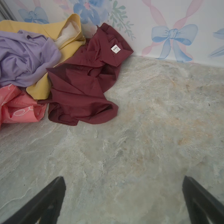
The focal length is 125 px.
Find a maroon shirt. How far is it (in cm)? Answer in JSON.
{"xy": [82, 87], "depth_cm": 36.8}
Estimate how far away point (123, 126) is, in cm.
34.0
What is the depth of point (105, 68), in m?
0.422
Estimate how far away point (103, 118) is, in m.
0.330
